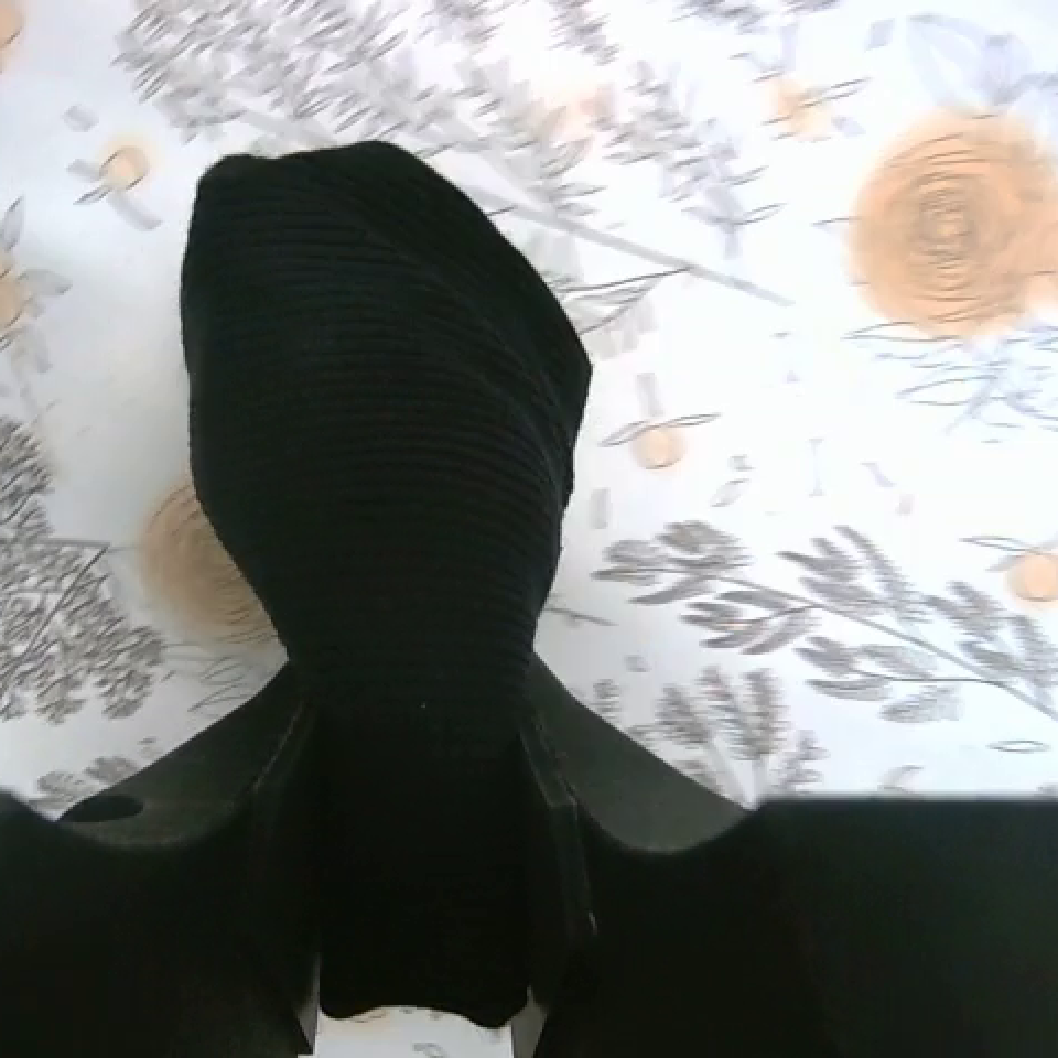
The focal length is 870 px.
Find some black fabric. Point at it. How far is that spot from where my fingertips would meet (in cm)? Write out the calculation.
Where the fingertips would meet: pixel (418, 650), depth: about 14.9 cm
Black fabric: pixel (389, 364), depth: about 11.0 cm
Ahead = object depth - fingertip depth = 11.0 - 14.9 = -3.9 cm
Right of the fingertips: about -0.3 cm
Down from the fingertips: about -4.1 cm
Total distance = sqrt(ahead^2 + right^2 + down^2) = sqrt((-3.9)^2 + (-0.3)^2 + (-4.1)^2) = 5.7 cm
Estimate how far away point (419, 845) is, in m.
0.100
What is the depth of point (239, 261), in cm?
11.0
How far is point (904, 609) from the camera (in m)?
0.191
